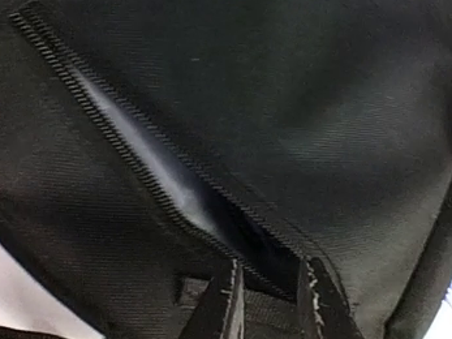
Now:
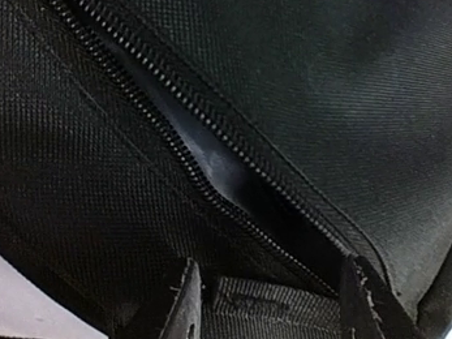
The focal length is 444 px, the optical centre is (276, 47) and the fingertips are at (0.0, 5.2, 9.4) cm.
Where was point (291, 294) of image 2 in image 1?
[253, 296]
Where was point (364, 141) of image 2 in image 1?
[316, 176]
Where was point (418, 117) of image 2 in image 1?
[370, 158]
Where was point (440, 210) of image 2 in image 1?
[396, 234]
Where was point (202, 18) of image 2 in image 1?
[176, 82]
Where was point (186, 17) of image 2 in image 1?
[164, 81]
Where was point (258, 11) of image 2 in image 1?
[221, 75]
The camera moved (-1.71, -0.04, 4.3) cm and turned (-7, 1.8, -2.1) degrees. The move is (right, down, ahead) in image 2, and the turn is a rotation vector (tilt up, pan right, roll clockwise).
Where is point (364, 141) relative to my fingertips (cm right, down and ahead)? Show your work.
Match in image 1: (316, 176)
Lens distortion: small
With the camera's turn undone = (316, 176) rotated by (7, -1.8, 2.1) degrees = (297, 120)
Parallax in x = 297 − 364 = -67 px
Pixels from centre = 297 − 276 = 21 px
Depth = (focal length × move right − pixels from centre × move ahead) ÷ parallax = (444 × (-1.71) − 21 × 4.3) ÷ (-67) = (-759.24 − 90.3) ÷ (-67) = -849.54 ÷ (-67) = 12.7 cm
Right of the camera = (x − centre x) × depth ÷ focal length = (364 − 276) × 12.7 ÷ 444 = 2.5 cm
Down from the camera = (y − centre y) × depth ÷ focal length = (141 − 47) × 12.7 ÷ 444 = 2.7 cm
Offset = (right, down, depth) − fingertips = (2.5, 2.7, 12.7) − (0.0, 5.2, 9.4) = (2.5, -2.5, 3.3) cm
Between the fingers? no
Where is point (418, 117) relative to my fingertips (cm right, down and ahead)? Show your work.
Match in image 1: (370, 158)
Lens distortion: small
With the camera's turn undone = (370, 158) rotated by (7, -1.8, 2.1) degrees = (351, 104)
Parallax in x = 351 − 418 = -67 px
Pixels from centre = 351 − 276 = 75 px
Depth = (focal length × move right − pixels from centre × move ahead) ÷ parallax = (444 × (-1.71) − 75 × 4.3) ÷ (-67) = (-759.24 − 322.5) ÷ (-67) = -1081.74 ÷ (-67) = 16.1 cm
Right of the camera ≈ 5.4 cm
Down from the camera ≈ 2.6 cm
Offset = (right, down, depth) − fingertips = (5.4, 2.6, 16.1) − (0.0, 5.2, 9.4) = (5.4, -2.6, 6.7) cm
Between the fingers? no
